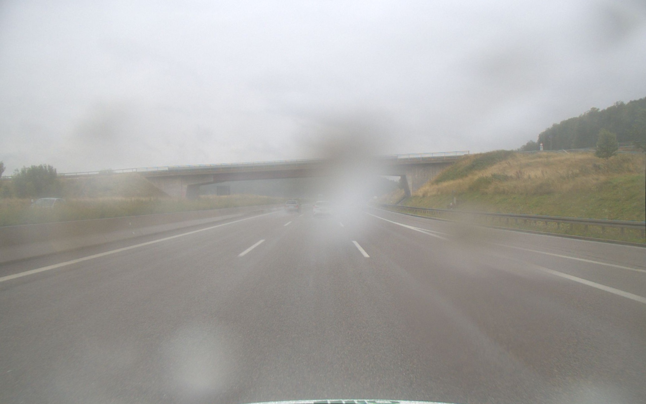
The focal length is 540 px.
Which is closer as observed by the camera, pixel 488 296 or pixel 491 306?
pixel 491 306

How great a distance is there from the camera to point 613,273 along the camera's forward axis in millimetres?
11972

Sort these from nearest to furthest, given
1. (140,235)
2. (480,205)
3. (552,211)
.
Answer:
(140,235) → (552,211) → (480,205)

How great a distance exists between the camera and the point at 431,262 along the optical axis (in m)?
14.1

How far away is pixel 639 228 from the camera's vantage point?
23.1 meters

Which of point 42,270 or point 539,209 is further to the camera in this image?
point 539,209

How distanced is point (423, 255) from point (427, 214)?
1647 inches

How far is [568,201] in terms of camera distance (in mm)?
35187

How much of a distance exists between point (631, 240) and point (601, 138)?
37.3 meters

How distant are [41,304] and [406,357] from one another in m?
5.51

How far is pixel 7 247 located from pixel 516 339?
1137 centimetres

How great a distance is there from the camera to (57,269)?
11796 millimetres

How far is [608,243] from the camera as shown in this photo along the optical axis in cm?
2059

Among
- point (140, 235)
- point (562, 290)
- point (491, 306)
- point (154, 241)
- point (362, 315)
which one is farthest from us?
point (140, 235)

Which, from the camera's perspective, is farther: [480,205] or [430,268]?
[480,205]

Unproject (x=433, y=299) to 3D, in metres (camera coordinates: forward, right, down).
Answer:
(8.62, 1.67, 1.52)

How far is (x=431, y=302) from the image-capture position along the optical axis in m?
8.23

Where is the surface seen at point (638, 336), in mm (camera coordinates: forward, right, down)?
(6328, 3607, 1528)

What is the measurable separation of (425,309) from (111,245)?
12639mm

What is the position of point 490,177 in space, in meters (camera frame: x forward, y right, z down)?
(58.21, 17.32, -2.15)

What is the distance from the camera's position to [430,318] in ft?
23.2

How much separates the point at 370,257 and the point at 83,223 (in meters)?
8.76

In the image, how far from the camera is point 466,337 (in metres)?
6.16
